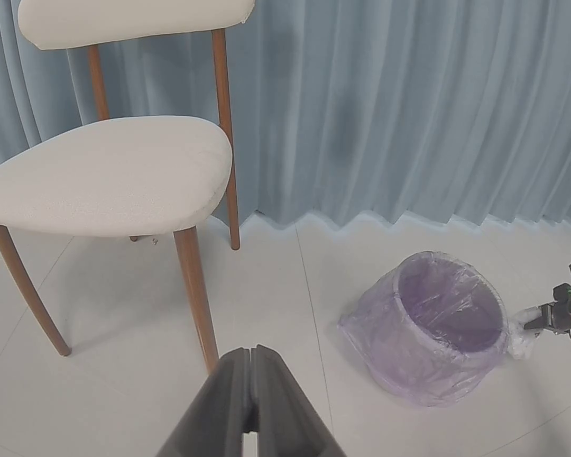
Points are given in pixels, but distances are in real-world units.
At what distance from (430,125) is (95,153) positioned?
845 mm

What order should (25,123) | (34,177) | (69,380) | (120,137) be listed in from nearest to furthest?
(34,177) → (120,137) → (69,380) → (25,123)

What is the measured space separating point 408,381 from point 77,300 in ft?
2.641

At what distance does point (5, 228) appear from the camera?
28.8cm

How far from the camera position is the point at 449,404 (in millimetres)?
449

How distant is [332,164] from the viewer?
2.849 feet

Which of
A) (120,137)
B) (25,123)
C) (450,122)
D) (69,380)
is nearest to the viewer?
(120,137)

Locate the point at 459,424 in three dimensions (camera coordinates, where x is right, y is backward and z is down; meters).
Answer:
(0.393, -0.485, 0.426)

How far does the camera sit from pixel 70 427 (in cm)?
37.7

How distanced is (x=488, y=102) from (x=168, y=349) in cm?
114.0

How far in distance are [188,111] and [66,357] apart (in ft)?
2.369

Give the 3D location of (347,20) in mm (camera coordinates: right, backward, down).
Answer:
(179, -601, -532)

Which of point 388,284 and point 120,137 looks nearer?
point 120,137

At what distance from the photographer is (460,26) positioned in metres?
0.624

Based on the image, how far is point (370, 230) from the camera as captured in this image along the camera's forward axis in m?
0.991

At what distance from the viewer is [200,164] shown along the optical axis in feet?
1.071

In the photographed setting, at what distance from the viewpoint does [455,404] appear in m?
0.521

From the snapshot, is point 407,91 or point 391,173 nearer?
point 407,91

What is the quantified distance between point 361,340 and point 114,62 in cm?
88.1

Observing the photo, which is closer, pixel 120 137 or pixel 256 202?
pixel 120 137

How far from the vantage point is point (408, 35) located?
2.133ft

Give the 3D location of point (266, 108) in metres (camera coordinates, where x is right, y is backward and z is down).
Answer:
(-0.048, -0.745, -0.343)

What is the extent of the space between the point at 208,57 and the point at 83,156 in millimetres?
467
